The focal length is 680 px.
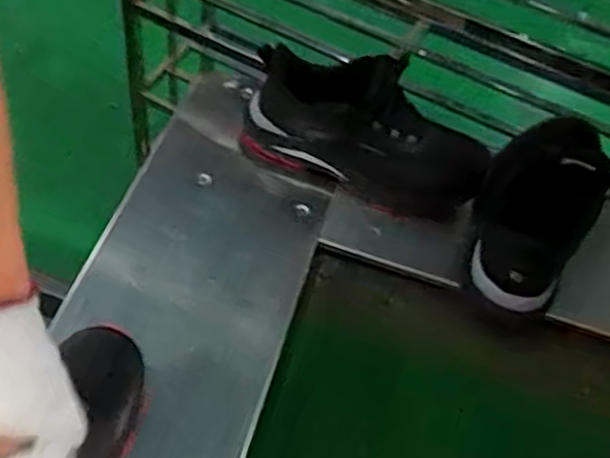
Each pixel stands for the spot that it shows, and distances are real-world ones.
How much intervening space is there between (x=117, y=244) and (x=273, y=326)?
20.1cm

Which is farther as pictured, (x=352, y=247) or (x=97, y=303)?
(x=352, y=247)

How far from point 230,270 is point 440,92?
585 millimetres

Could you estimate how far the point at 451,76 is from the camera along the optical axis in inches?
47.20

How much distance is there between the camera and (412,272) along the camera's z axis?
79.8 cm

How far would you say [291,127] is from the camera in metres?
0.827

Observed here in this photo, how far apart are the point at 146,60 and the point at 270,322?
84.3 cm

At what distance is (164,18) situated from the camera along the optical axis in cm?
117.1

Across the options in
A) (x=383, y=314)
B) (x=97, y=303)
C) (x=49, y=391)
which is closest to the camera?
(x=49, y=391)

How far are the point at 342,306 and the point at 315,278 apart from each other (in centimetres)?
4.4

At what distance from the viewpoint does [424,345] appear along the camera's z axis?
0.772 metres

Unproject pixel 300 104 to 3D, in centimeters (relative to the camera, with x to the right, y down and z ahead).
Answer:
(-0.6, -14.8, 80.8)

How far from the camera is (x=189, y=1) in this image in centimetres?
125.2

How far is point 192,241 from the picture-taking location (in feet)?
2.603

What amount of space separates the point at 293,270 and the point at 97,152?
3.247 feet

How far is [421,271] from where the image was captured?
2.600 ft

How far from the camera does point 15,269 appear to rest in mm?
439

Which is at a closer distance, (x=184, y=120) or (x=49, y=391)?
(x=49, y=391)

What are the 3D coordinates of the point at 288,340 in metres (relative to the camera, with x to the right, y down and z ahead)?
(-0.019, 0.123, 0.749)

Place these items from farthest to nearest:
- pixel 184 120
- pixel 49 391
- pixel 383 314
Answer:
pixel 184 120
pixel 383 314
pixel 49 391

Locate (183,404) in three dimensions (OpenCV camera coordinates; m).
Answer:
(-0.123, 0.177, 0.676)

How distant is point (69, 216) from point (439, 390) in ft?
3.538

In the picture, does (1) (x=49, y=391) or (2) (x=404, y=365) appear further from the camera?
(2) (x=404, y=365)
